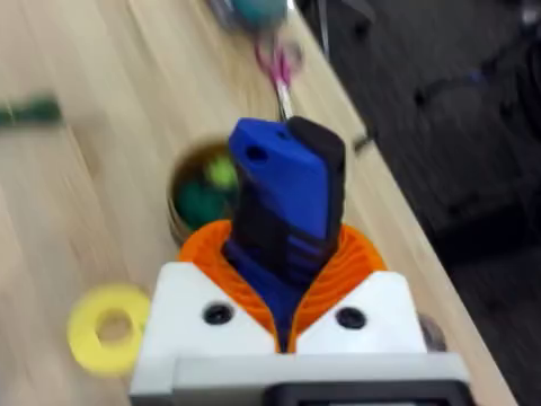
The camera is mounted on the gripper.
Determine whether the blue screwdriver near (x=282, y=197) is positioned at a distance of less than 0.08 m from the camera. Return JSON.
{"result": false}
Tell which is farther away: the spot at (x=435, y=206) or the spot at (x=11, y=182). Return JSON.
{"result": "spot at (x=435, y=206)"}
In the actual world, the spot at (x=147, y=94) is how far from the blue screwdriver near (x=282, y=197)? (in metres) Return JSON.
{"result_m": 0.477}
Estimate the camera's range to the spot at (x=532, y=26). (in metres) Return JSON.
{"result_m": 2.494}
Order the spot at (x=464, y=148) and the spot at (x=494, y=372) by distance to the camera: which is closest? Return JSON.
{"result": "spot at (x=494, y=372)"}
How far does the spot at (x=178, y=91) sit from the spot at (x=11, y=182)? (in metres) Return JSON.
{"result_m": 0.240}
